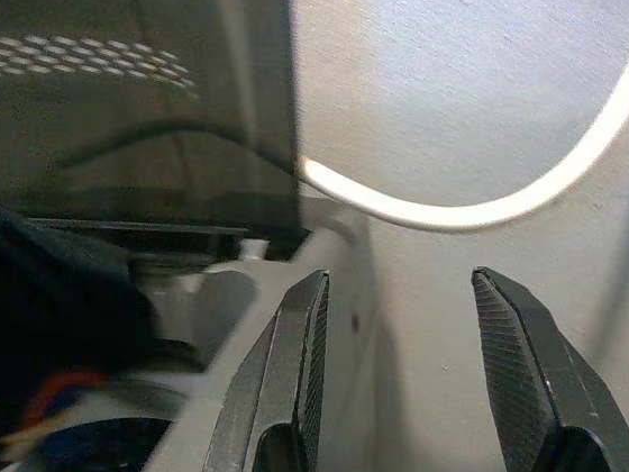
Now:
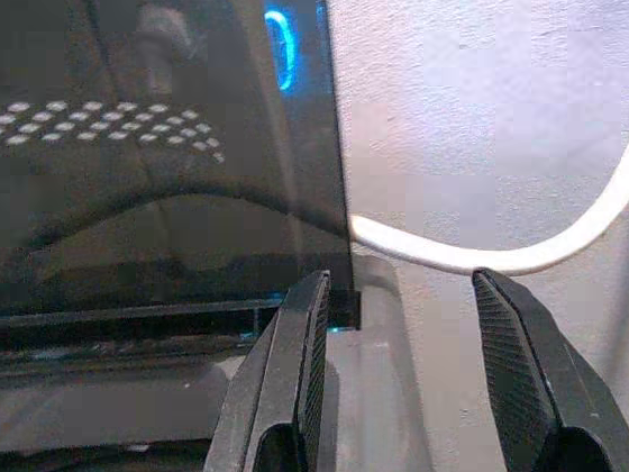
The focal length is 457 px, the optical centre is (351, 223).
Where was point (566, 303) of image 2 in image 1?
[556, 280]
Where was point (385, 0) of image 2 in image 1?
out of view
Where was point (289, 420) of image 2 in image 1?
on the gripper
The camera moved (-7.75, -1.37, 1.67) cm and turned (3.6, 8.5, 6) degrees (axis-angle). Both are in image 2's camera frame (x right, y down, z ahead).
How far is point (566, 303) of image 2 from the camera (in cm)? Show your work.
Match in image 1: (556, 280)
Lens distortion: small
With the camera's turn undone = (556, 280) rotated by (-3.6, -8.5, -6) degrees = (486, 288)
Disparity in x = 486 - 566 = -80 px
Pixels from centre = 486 - 351 = 135 px
Depth = (focal length · move right - pixels from centre · move ahead) / disparity = (457 · (-7.75) - 135 · 1.67) / (-80) = (-3541.75 - 225.45) / (-80) = -3767.2 / (-80) = 47.1 cm
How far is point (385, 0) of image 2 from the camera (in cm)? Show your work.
Match in image 1: out of view, so can't triangulate
Depth ≈ 37.9 cm
